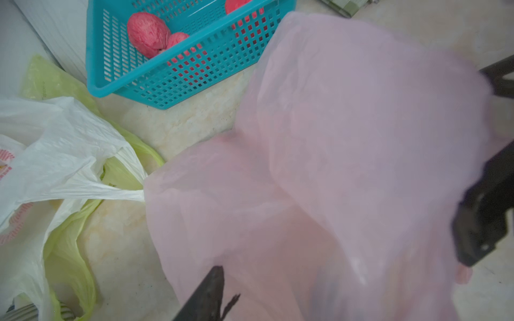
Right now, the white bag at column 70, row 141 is 32.1 centimeters from the gripper tips.
